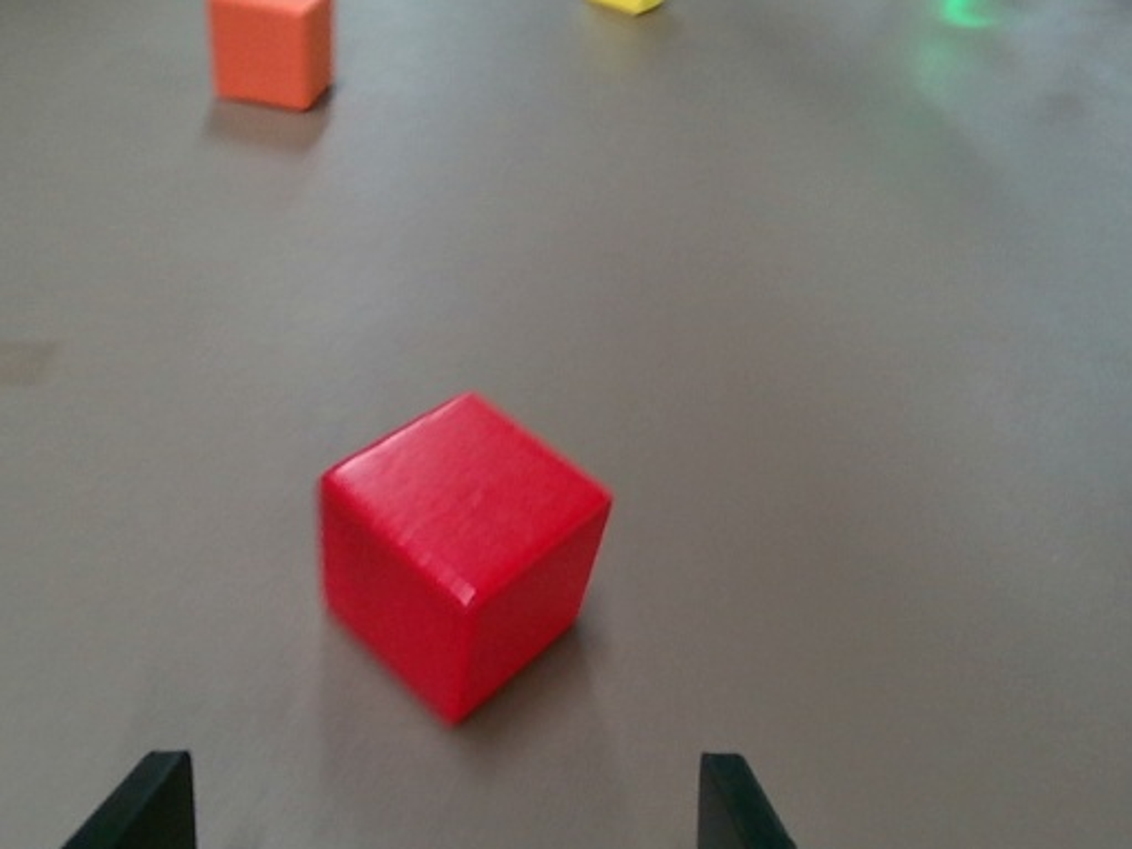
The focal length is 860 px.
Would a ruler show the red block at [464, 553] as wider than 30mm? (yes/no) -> yes
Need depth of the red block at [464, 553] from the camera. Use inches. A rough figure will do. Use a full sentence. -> From where the picture was taken, the red block at [464, 553] is about 7in away.
